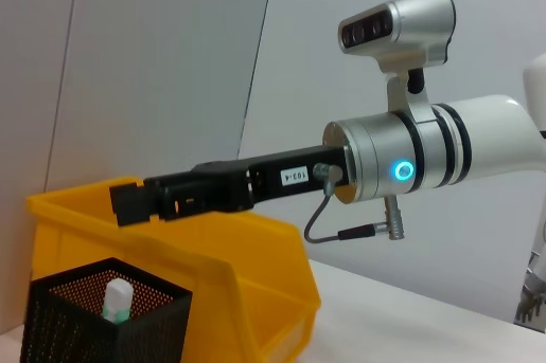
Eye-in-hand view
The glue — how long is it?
26 mm.

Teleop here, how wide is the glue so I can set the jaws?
16 mm.

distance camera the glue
362 mm.

